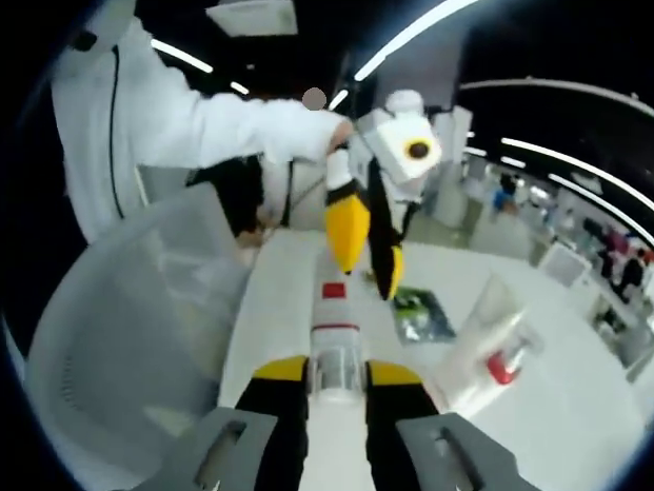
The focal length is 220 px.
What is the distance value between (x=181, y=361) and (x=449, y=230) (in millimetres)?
3569

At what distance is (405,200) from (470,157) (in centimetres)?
410.7

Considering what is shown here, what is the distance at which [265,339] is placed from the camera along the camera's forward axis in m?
0.293

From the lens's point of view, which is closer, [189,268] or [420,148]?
[420,148]

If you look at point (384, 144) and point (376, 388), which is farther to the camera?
point (384, 144)

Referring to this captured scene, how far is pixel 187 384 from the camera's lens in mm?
191

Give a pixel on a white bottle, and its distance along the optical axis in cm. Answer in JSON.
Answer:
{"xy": [333, 321], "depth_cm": 12.1}

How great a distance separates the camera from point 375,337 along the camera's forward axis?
12.95 inches

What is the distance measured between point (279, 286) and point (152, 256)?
0.245 metres

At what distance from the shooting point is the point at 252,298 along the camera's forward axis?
364 mm

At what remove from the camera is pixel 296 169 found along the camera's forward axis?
1.709m

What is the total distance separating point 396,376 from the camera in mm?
85

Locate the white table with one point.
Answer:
[579,435]

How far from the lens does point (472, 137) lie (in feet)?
11.070

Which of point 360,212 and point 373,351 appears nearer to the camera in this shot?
point 360,212

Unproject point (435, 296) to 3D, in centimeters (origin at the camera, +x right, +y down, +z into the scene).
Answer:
(23.9, 11.2, 44.4)

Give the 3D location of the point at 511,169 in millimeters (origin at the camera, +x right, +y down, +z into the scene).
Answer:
(3285, -1447, 2851)

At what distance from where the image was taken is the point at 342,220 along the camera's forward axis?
15.3 centimetres

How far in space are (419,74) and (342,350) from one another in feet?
2.612
